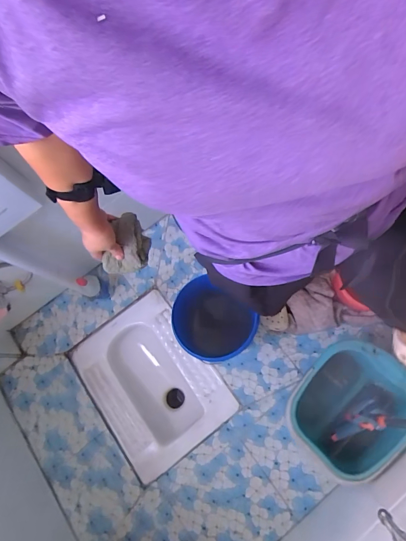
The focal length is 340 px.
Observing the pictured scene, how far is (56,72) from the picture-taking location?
0.180 metres

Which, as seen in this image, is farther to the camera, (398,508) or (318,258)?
(398,508)

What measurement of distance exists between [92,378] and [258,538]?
2.474 feet

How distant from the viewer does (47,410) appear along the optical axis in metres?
1.276

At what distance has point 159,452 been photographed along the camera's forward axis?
3.932 ft

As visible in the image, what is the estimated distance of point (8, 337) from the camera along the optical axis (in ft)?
4.319

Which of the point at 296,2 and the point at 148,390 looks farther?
the point at 148,390

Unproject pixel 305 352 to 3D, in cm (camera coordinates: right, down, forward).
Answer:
(36.6, 28.9, 119.4)

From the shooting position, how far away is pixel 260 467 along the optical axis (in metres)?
1.126

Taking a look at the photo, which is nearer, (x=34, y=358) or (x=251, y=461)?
(x=251, y=461)

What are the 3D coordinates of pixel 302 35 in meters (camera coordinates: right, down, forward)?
(0.049, -0.115, 0.158)

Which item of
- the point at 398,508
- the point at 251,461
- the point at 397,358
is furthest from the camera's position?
the point at 251,461

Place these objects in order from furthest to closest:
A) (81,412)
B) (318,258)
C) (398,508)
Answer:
(81,412) > (398,508) > (318,258)

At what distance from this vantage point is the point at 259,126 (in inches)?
7.35

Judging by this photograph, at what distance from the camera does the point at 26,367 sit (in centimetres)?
131.6

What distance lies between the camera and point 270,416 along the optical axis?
1165mm

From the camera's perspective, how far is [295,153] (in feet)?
0.677

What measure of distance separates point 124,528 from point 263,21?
1.389 metres

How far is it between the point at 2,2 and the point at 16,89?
49mm

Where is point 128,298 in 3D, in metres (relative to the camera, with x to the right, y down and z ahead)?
(-0.283, 0.104, 1.337)

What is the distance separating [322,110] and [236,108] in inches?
1.89

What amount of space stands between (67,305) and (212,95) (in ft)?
4.302

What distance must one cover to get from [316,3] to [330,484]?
1287 mm
